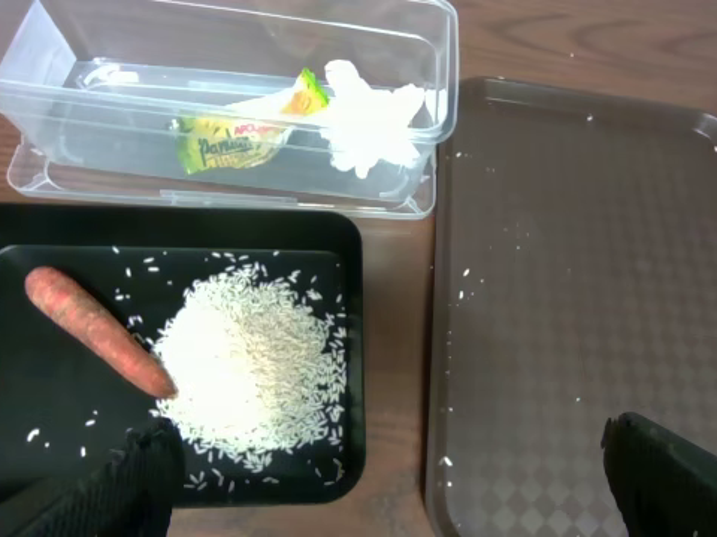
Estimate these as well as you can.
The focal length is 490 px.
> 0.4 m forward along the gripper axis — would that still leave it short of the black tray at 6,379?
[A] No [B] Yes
A
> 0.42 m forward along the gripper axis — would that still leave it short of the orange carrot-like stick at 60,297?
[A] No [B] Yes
A
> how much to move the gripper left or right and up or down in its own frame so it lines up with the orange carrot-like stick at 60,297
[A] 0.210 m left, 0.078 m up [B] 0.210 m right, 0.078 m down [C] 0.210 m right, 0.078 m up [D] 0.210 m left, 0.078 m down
D
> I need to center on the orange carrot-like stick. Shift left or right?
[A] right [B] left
B
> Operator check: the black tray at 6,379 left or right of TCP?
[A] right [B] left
B
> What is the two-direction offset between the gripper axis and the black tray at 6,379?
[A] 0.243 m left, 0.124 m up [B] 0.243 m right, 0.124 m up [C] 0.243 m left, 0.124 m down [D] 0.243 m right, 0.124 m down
C
